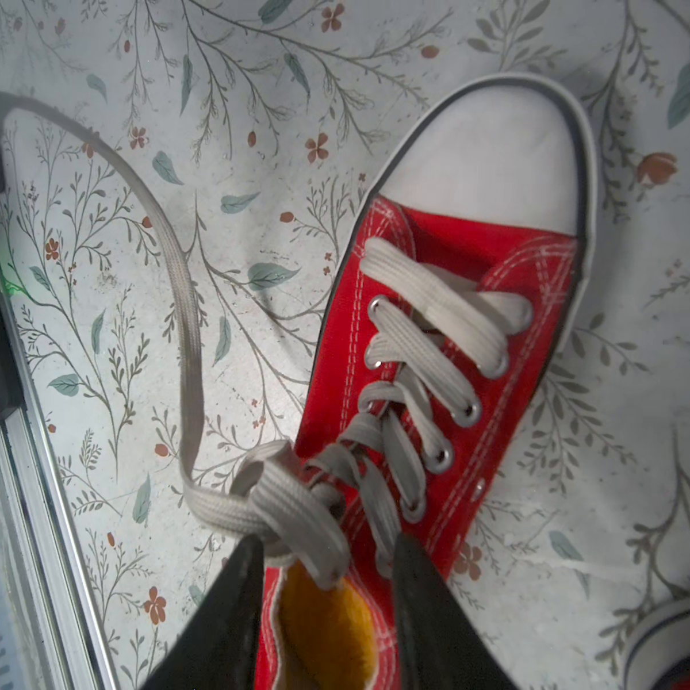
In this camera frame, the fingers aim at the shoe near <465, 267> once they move up.
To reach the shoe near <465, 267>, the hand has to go right.
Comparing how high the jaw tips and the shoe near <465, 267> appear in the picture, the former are lower.
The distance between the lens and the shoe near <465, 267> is 127 millimeters.
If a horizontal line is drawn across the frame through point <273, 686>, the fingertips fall above it.
